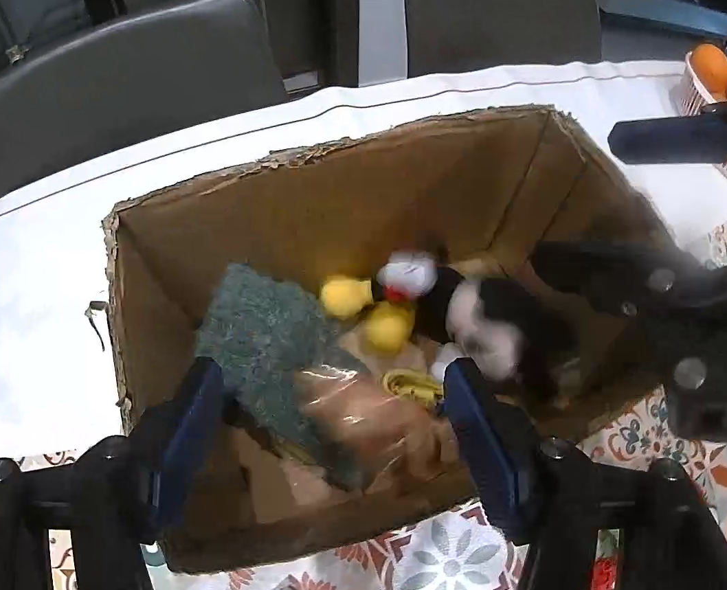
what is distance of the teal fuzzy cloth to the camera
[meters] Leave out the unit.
0.205
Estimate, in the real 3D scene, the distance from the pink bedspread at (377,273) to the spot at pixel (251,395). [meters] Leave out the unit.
not visible
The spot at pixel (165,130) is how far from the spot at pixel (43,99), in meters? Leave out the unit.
0.148
